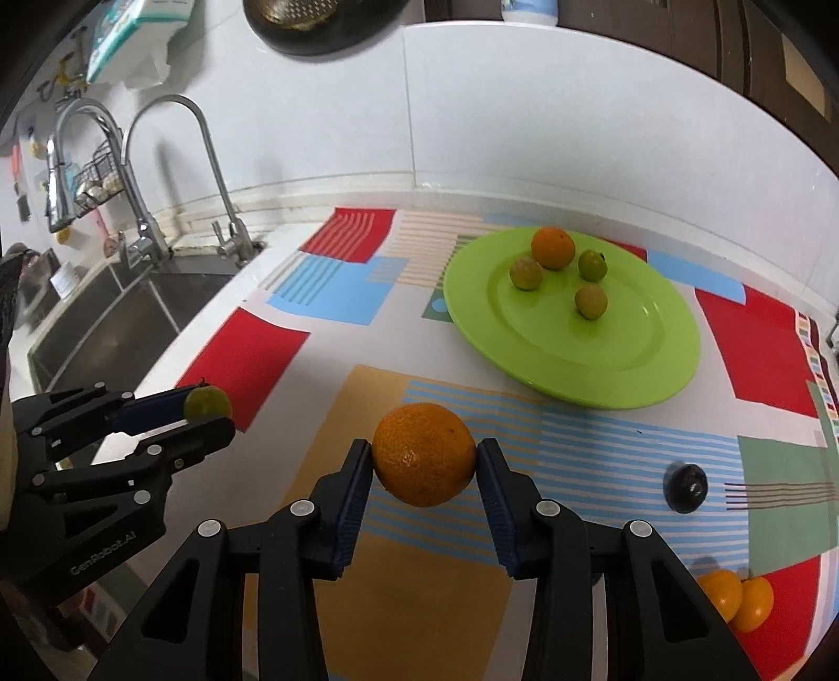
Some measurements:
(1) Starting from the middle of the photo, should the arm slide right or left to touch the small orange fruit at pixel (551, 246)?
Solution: right
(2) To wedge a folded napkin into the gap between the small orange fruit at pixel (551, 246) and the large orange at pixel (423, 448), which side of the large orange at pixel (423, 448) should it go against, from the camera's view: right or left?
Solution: right
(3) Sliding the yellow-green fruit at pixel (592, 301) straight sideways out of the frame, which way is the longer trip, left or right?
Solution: left
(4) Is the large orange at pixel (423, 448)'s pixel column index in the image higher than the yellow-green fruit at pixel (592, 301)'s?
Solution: no
